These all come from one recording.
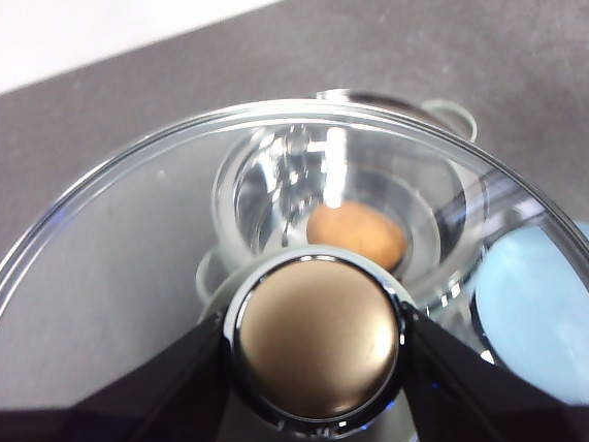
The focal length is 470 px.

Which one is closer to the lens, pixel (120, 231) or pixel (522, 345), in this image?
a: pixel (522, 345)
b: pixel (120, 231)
a

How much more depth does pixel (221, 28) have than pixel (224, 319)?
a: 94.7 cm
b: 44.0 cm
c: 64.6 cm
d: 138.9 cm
c

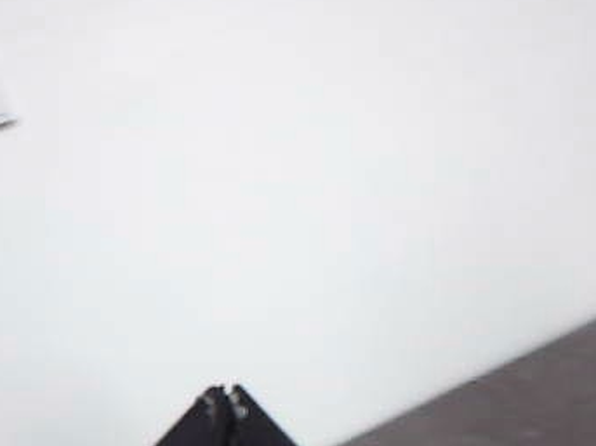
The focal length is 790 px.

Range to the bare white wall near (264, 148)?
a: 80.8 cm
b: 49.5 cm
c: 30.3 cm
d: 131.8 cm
a

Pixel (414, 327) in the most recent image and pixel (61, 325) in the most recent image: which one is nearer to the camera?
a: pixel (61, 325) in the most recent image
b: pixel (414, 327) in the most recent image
a

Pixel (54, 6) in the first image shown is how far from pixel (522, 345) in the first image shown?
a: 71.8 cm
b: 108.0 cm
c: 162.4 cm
a

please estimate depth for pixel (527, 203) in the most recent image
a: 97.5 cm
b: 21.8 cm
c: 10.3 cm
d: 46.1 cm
a

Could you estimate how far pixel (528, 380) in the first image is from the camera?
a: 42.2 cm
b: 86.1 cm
a

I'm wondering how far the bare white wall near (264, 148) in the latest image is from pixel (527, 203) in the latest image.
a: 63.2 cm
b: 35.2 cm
b

